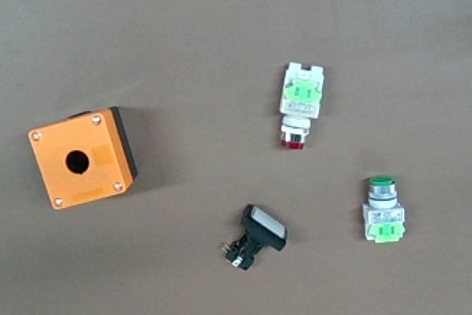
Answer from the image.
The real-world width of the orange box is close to 8 cm.
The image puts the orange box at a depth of 52 cm.
